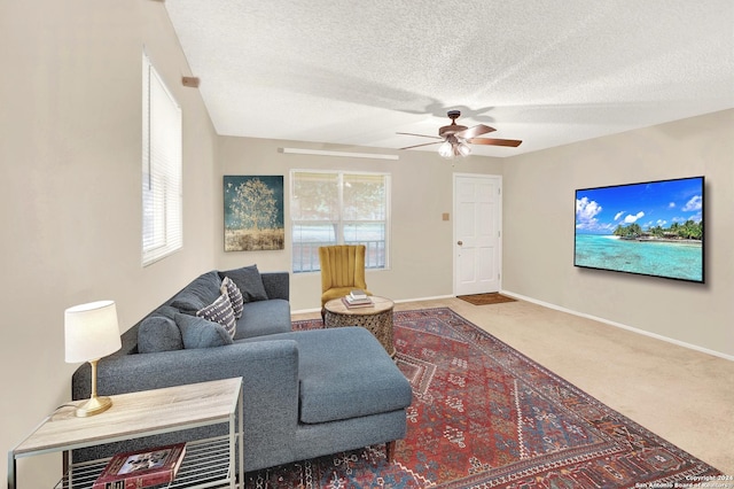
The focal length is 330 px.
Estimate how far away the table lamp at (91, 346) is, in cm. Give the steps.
Endpoints: (90, 302), (95, 415)
Actual span: about 36.7 cm
Apparent span = sqrt((95 - 90)^2 + (415 - 302)^2) = 113 px
Depth = focal length * actual span / apparent span = 330 * 36.7 / 113 = 107.2 cm
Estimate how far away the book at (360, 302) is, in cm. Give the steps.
Endpoints: (342, 302), (372, 302)
Actual span: about 28.7 cm
Apparent span = 372 - 342 = 30 px
Depth = focal length * actual span / apparent span = 330 * 28.7 / 30 = 315.7 cm
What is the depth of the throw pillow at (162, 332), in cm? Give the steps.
Endpoints: (137, 337), (181, 337)
Actual span: about 20.1 cm
Apparent span = 181 - 137 = 44 px
Depth = focal length * actual span / apparent span = 330 * 20.1 / 44 = 150.8 cm
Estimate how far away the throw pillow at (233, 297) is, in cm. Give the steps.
Endpoints: (223, 278), (242, 315)
Actual span: about 35.5 cm
Apparent span = sqrt((242 - 223)^2 + (315 - 278)^2) = 42 px
Depth = focal length * actual span / apparent span = 330 * 35.5 / 42 = 278.9 cm
